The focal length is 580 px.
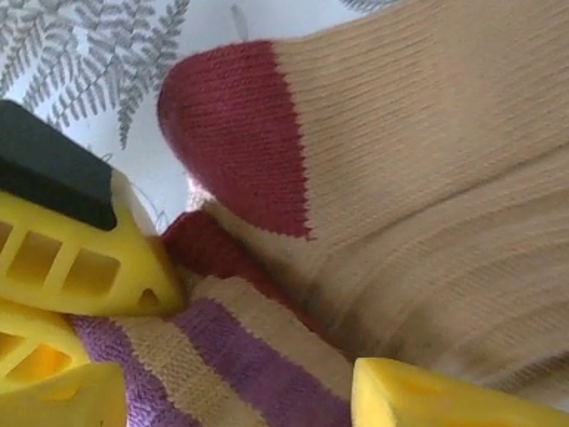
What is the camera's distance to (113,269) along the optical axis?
0.119 metres

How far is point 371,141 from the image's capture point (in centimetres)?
12.0

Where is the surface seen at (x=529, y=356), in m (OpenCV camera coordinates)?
(0.046, 0.027, 0.115)

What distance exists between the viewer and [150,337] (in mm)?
119

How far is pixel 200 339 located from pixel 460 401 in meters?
0.057

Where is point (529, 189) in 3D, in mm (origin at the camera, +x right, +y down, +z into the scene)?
(45, -5, 109)

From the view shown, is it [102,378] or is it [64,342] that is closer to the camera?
[102,378]

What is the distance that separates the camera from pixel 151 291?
4.99 inches

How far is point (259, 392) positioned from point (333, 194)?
1.70 inches

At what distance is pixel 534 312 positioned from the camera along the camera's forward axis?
113 millimetres

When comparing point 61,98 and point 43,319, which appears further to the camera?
point 61,98

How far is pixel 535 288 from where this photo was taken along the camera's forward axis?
11.2 cm

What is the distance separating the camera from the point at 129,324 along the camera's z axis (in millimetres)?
121

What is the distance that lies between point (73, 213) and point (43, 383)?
1.37 inches

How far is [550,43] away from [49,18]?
0.560ft

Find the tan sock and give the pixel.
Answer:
(494, 141)

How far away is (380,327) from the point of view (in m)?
0.128

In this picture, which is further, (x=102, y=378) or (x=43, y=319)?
(x=43, y=319)
